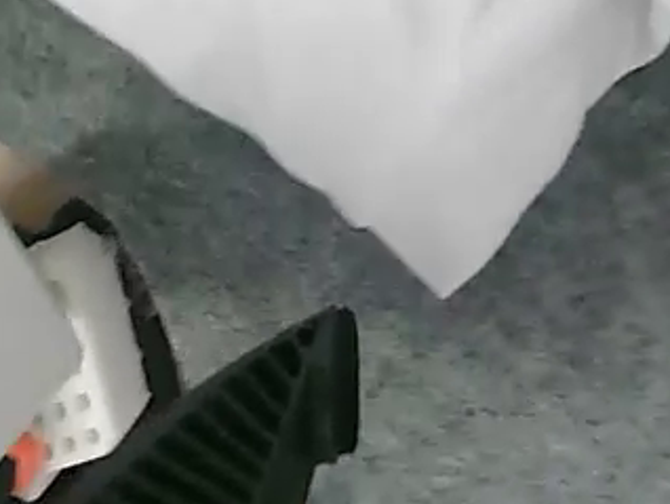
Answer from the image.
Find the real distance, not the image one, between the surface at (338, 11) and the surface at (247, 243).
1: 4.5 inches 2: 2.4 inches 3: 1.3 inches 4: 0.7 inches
2

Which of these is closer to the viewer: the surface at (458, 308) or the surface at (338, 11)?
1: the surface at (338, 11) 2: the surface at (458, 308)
1

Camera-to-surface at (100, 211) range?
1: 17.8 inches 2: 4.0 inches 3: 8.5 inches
3

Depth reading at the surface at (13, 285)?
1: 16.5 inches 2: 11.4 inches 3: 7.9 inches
3

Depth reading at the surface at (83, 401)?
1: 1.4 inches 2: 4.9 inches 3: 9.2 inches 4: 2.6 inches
3

